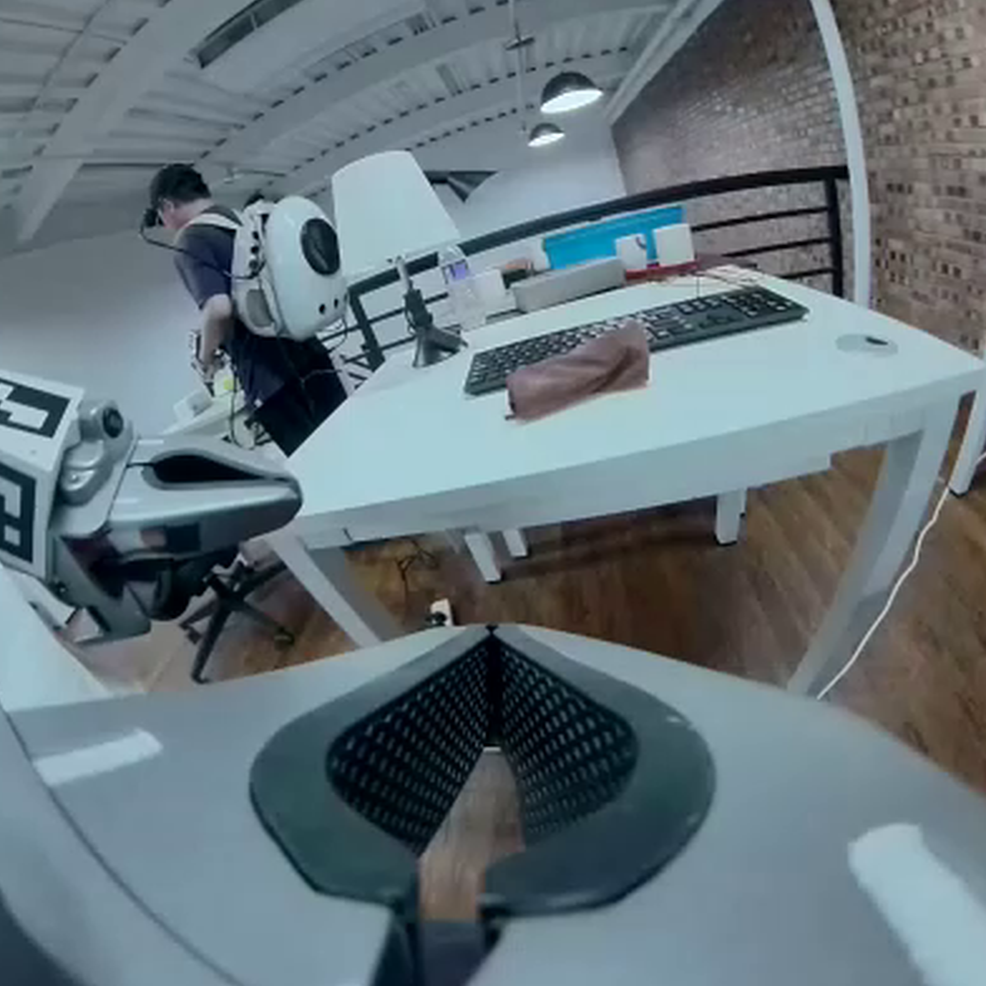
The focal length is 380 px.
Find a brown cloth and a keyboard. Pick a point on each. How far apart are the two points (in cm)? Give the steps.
Brown cloth: pixel (612, 363), depth ≈ 35.9 cm
Keyboard: pixel (682, 323), depth ≈ 42.5 cm
Difference across the image ≈ 13.5 cm
Depth difference = 42.5 - 35.9 = 6.6 cm
Straight-line distance = √(difference across the image² + depth difference²) = √(13.5² + 6.6²) = 15.0 cm
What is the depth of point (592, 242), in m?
0.965
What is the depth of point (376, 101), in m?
3.400
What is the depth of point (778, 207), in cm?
204.0
